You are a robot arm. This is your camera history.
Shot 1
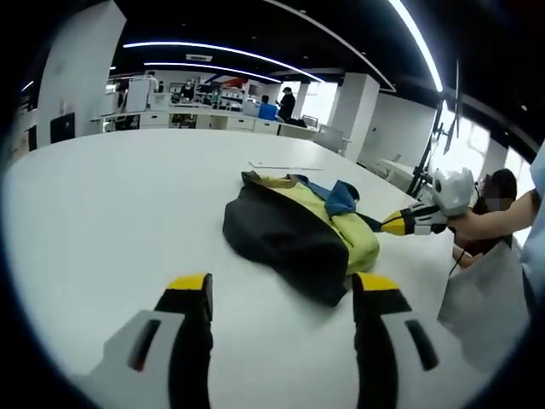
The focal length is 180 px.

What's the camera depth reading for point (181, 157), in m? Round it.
It's 0.5 meters away.
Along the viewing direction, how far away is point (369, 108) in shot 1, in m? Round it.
About 3.9 meters from the camera.
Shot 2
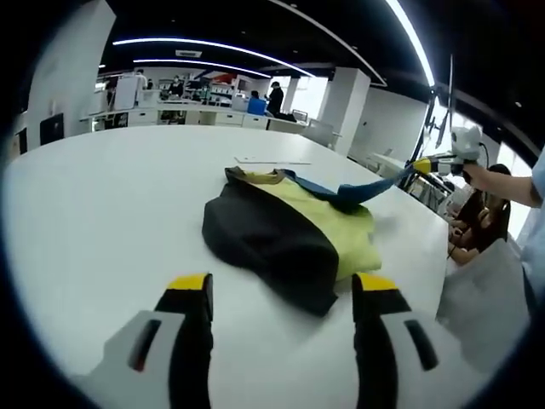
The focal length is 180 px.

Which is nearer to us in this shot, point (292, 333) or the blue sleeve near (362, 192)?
Point (292, 333) is closer to the camera.
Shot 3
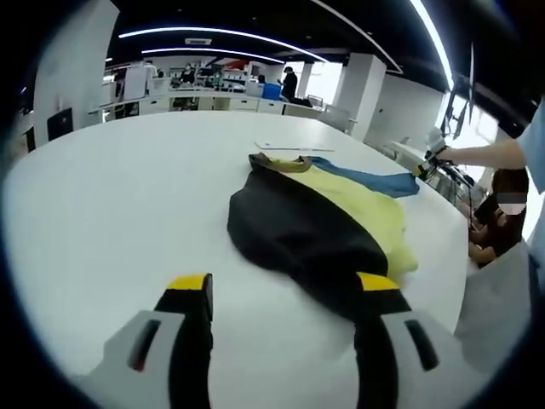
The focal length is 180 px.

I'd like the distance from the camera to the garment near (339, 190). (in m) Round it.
Approximately 0.3 meters.
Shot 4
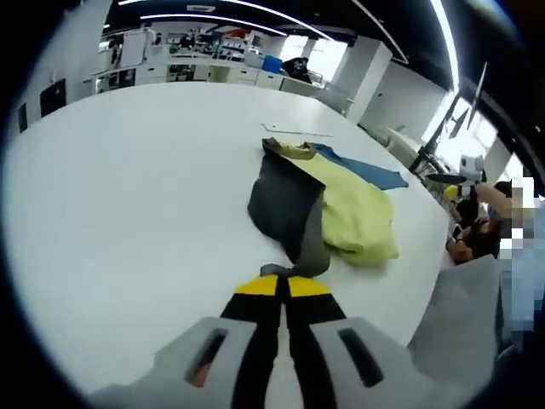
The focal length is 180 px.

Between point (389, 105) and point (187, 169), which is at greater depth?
That's point (389, 105).
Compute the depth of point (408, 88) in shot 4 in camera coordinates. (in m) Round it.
About 3.2 meters.
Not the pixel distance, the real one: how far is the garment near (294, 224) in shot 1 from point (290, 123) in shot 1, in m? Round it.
I'd say 2.9 meters.
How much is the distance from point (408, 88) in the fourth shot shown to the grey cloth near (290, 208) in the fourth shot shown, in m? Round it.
Around 5.6 meters, point to point.
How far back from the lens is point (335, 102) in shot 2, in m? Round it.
Its depth is about 4.0 meters.
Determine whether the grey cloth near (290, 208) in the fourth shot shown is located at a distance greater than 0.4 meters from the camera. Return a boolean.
False
